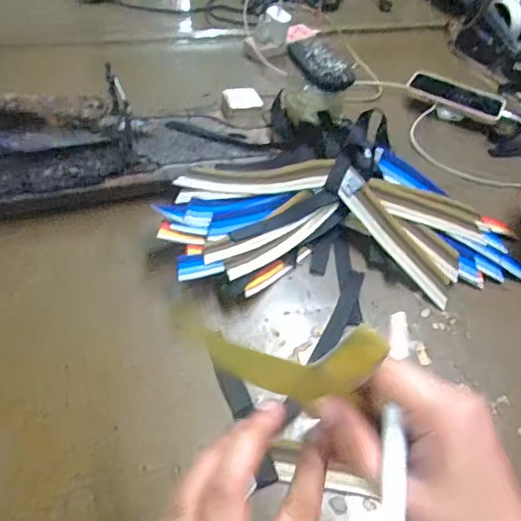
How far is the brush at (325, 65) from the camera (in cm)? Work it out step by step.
Opposite edges: (292, 42), (346, 89)
True size parallel to the image plane ≈ 8.6 cm
Size in the image = √((346 - 292)² + (89 - 42)²) = 72 px
Focal length ≈ 460 px
Distance = focal length × true size / size in the image = 460 × 8.6 / 72 = 54.9 cm
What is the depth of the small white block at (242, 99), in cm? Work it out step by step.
Opposite edges: (223, 100), (260, 97)
True size parallel to the image plane ≈ 5.2 cm
Size in the image = √((260 - 223)² + (100 - 97)²) = 37 px
Distance = focal length × true size / size in the image = 460 × 5.2 / 37 = 64.6 cm
